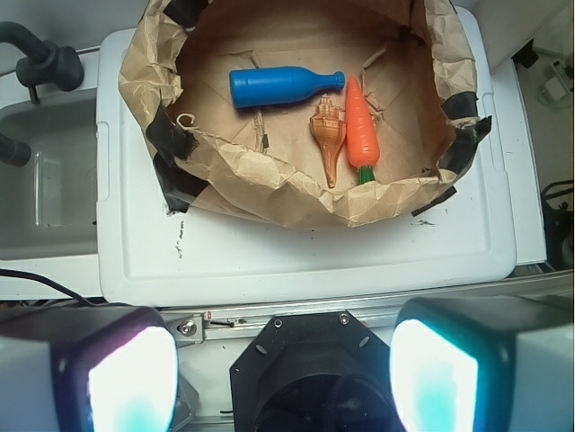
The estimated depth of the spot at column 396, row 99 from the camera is 31.7 cm.
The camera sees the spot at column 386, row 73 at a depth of 32.1 cm.
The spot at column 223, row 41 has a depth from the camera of 32.4 cm.
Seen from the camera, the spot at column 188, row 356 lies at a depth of 32.2 cm.
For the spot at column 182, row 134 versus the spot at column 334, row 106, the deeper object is the spot at column 334, row 106.
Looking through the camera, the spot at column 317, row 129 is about 30.0 cm away.
